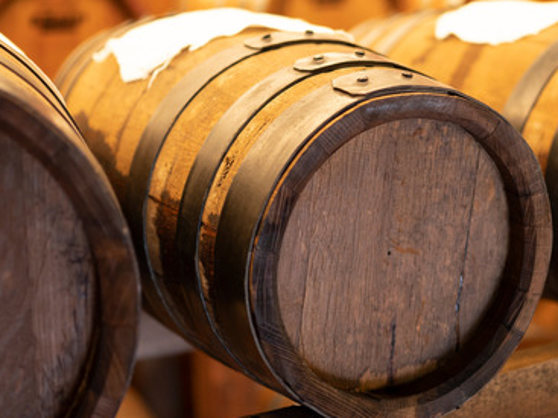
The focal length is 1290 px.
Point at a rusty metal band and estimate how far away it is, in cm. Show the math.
Pixel: (210, 171)
Edges: (174, 307), (341, 40)
Span in the image = √((341 − 174)² + (307 − 40)²) = 315 px
Actual span ≈ 34.4 cm
Distance = focal length × actual span / span in the image = 1290 × 34.4 / 315 = 140.9 cm
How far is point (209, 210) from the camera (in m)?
1.375
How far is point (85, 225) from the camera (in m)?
1.232
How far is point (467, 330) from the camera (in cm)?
146.7
